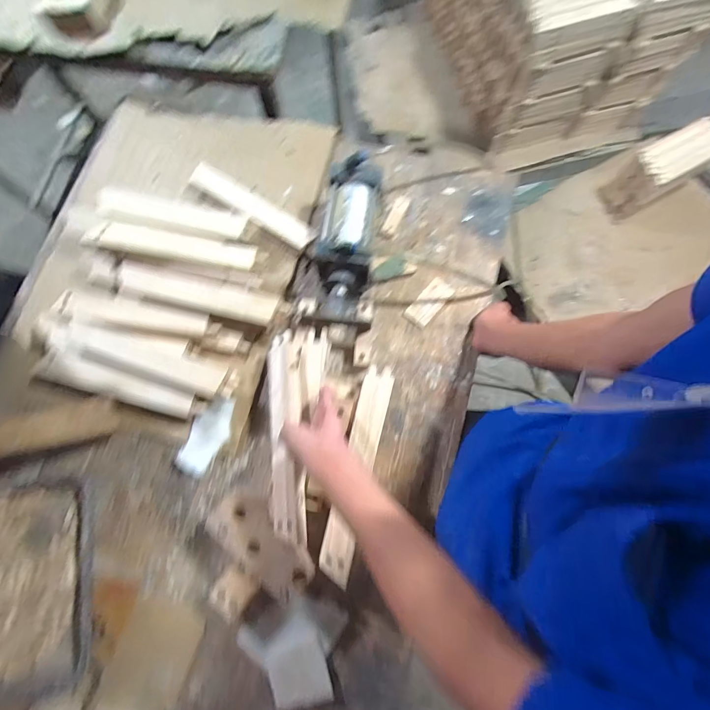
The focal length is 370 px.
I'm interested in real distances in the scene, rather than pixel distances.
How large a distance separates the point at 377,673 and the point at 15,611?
57.4 cm

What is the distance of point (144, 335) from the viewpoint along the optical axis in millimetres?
651

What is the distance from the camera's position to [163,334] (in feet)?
2.136

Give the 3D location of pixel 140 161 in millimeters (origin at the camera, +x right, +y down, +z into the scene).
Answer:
(-471, -425, 814)

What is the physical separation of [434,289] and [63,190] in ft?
6.398

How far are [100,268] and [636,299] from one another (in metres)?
1.672

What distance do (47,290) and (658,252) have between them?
75.29 inches

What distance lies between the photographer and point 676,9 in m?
1.175

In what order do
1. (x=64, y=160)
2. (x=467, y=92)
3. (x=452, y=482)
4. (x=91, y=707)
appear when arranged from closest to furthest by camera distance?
1. (x=452, y=482)
2. (x=91, y=707)
3. (x=467, y=92)
4. (x=64, y=160)

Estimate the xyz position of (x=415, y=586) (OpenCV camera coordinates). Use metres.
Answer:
(0.050, 0.194, 0.310)

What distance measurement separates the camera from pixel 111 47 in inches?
31.17

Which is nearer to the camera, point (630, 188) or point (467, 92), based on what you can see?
point (630, 188)

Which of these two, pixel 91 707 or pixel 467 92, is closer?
pixel 91 707

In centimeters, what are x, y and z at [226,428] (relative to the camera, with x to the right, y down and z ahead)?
(-21.9, 12.6, 63.1)

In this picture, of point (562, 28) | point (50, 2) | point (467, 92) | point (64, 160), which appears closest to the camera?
point (50, 2)

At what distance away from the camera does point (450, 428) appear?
629 mm

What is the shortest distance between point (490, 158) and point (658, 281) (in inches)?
31.74

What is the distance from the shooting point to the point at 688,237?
4.719 ft

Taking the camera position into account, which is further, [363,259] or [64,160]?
[64,160]

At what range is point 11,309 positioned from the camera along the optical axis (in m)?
0.741

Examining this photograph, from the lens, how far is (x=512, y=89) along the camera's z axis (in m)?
1.323

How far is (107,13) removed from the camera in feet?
2.951

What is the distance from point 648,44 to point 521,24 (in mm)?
448
